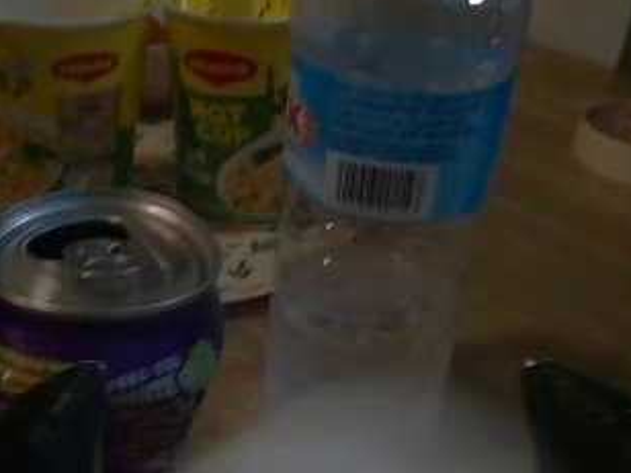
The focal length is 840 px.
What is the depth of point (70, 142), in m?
0.341
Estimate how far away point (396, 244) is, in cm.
22.7
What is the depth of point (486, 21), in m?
0.197
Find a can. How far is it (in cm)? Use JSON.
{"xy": [95, 324], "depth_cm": 15.9}
